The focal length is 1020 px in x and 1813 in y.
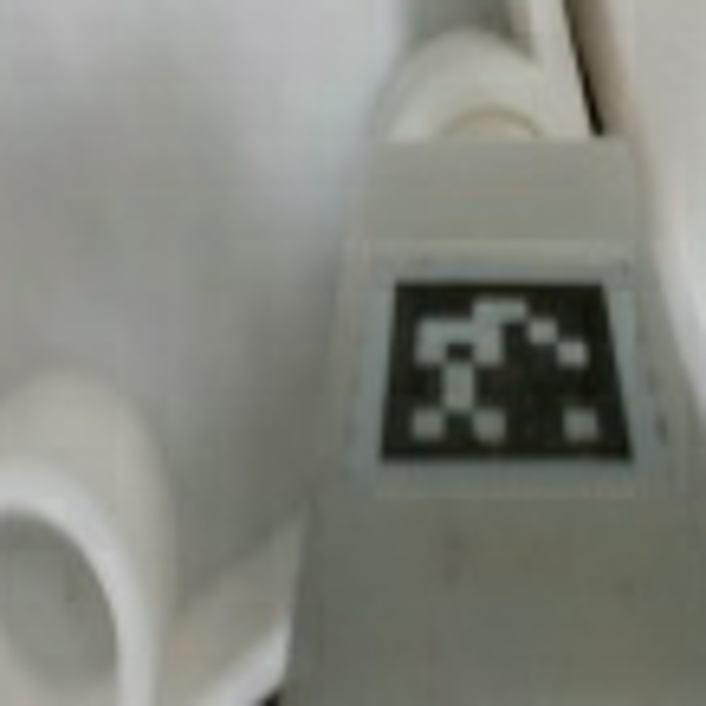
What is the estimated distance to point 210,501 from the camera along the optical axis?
0.531ft

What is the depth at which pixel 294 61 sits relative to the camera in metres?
0.153

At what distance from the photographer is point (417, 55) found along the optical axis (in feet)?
0.474

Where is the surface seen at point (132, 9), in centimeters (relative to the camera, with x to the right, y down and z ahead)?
(-3.2, -2.8, 15.2)

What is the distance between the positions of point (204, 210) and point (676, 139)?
69 mm

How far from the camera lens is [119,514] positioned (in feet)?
0.475

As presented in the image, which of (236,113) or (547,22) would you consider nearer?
(547,22)

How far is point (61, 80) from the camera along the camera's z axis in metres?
0.154

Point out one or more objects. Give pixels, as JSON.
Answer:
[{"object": "tagged white bar", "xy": [508, 644]}]

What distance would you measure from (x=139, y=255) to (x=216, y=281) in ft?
0.038

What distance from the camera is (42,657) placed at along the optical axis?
6.26 inches

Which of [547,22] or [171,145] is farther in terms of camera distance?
[171,145]

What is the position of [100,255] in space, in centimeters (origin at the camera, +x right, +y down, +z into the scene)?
(-3.8, -0.8, 15.7)

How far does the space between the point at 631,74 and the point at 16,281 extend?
9.1 centimetres

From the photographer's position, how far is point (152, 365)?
0.159m

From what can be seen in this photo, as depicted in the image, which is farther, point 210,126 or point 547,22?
point 210,126

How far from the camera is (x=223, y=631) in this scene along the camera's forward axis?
0.156 metres
